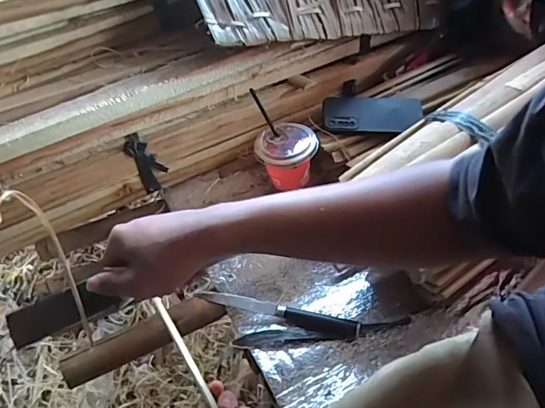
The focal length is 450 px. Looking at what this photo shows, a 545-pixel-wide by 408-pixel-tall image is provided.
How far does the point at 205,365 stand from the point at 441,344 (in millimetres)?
740

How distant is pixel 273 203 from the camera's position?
0.387m

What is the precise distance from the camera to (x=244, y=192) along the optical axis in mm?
769

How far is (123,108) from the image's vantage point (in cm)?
63.7

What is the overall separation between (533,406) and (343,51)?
0.629 m

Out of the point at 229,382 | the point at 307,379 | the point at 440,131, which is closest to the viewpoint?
the point at 307,379

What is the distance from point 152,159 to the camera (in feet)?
2.304

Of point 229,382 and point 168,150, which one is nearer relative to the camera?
point 168,150

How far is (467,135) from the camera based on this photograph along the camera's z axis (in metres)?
0.607

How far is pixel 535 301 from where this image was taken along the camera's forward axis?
445 mm

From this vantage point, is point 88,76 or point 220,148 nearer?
point 88,76

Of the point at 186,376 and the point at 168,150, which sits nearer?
the point at 168,150

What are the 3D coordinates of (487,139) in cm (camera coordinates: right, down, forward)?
(27.1, -8.1, 59.5)

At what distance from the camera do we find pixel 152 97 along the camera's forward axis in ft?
2.144

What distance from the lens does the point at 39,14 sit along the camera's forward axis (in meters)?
0.660

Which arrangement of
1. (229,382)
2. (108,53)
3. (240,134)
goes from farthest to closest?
(229,382), (240,134), (108,53)

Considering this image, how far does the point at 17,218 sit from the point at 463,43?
2.633ft

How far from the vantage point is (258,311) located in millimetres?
622

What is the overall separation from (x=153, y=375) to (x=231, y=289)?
20.89 inches

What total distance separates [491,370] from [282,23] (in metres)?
0.528

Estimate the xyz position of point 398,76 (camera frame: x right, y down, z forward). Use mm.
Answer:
(229, -234, 846)

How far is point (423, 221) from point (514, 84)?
391 millimetres

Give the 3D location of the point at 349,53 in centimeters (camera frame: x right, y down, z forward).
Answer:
(13.8, -27.1, 82.8)
